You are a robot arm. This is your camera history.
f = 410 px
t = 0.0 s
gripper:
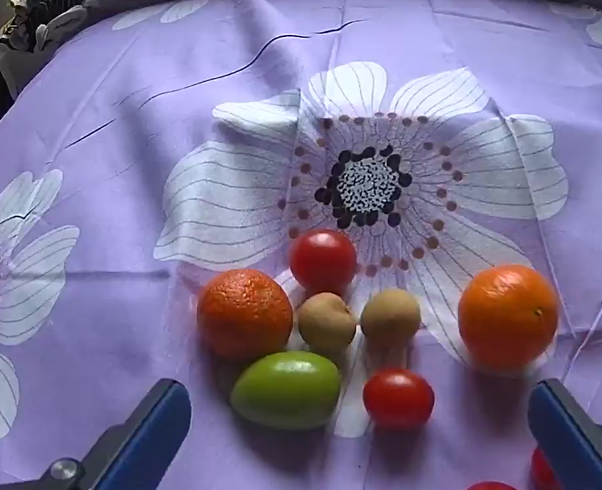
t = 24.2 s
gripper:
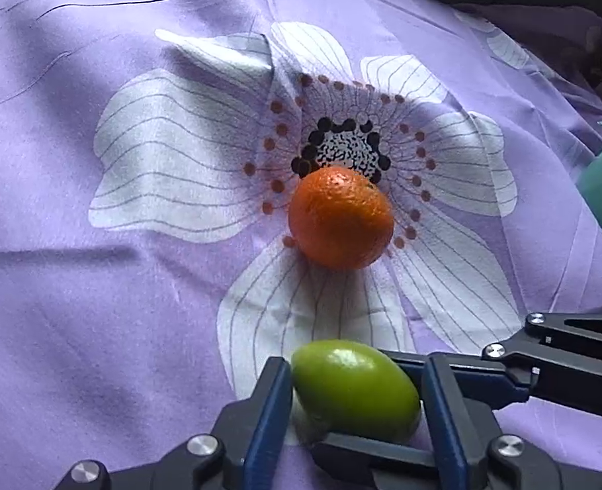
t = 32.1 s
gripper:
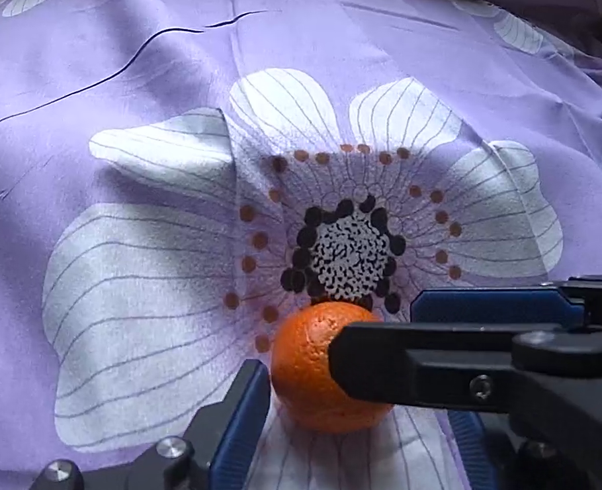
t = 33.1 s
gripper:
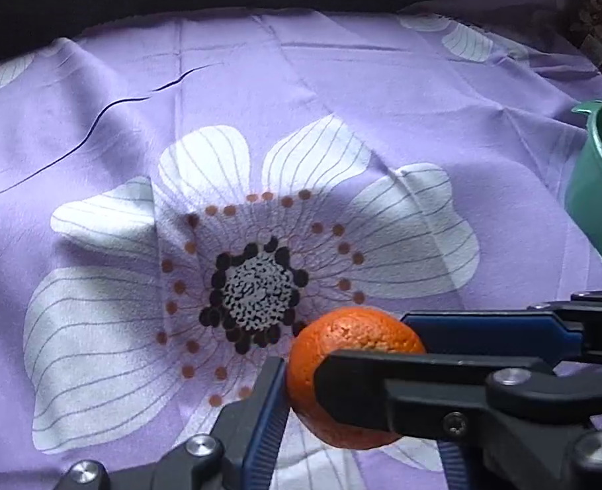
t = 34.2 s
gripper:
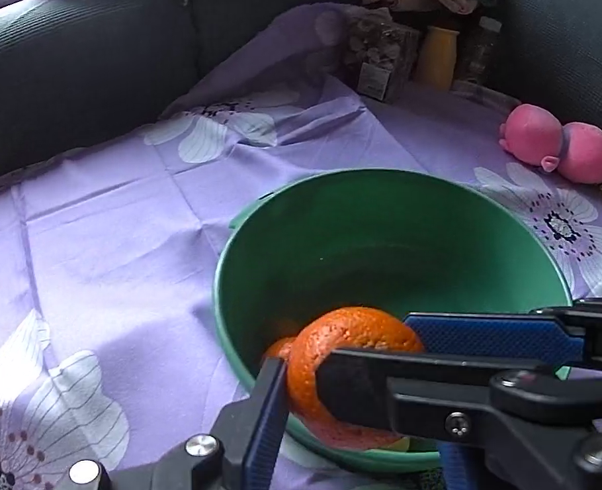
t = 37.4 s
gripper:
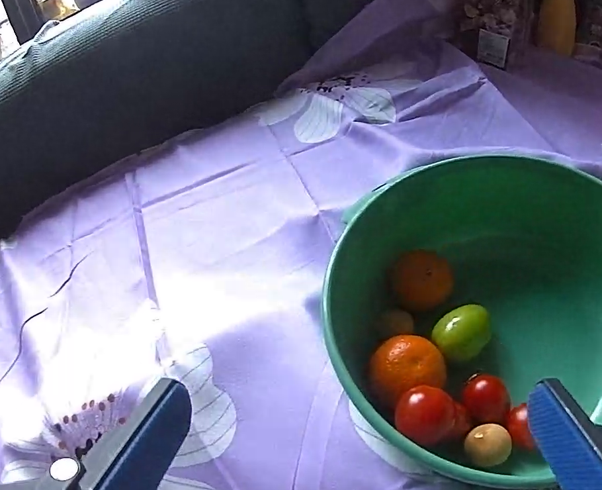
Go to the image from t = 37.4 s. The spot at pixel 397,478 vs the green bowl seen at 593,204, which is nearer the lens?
The spot at pixel 397,478 is nearer.

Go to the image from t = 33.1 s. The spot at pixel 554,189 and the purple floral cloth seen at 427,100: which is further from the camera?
That would be the purple floral cloth seen at 427,100.

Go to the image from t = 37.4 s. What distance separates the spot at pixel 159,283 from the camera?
33.3 cm or so.

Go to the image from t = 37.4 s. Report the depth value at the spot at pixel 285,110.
Approximately 47.9 cm.

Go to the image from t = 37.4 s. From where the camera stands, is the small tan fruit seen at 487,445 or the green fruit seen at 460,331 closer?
It looks like the small tan fruit is nearer.

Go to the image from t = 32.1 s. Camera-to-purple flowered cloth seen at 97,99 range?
Roughly 19.7 cm from the viewpoint.

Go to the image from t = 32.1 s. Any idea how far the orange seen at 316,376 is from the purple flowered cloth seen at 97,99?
Roughly 19.0 cm in a straight line.

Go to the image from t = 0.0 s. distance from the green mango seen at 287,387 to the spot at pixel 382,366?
Best guess: 4.9 cm.

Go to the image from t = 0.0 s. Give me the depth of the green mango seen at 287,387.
Roughly 14.8 cm from the viewpoint.

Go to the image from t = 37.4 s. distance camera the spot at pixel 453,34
It's about 51.2 cm away.

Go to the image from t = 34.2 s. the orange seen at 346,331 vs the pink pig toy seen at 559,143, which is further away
The pink pig toy lies farther out.

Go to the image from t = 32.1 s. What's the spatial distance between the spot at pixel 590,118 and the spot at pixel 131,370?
~37.3 cm

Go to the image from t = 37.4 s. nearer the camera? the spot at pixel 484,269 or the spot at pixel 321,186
The spot at pixel 484,269 is in front.

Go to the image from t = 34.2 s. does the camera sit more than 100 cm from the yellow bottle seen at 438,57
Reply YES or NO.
NO.

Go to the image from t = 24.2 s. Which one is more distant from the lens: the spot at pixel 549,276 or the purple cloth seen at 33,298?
The more distant is the spot at pixel 549,276.

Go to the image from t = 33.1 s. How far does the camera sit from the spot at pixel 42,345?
About 14.0 cm.

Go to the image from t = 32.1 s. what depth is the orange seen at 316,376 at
Close to 10.9 cm.

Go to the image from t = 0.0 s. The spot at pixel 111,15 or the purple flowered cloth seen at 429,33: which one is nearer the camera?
The closer one is the purple flowered cloth seen at 429,33.

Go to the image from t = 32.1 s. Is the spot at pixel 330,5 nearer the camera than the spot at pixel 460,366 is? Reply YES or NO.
NO.

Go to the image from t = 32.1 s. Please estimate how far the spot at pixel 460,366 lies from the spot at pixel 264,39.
The distance is about 25.1 cm.

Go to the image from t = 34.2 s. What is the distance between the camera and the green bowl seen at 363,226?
Around 30.0 cm.

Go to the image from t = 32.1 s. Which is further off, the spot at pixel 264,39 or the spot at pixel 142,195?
The spot at pixel 264,39 is the farther one.

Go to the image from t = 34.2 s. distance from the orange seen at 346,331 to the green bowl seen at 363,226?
Just about 20.0 cm.

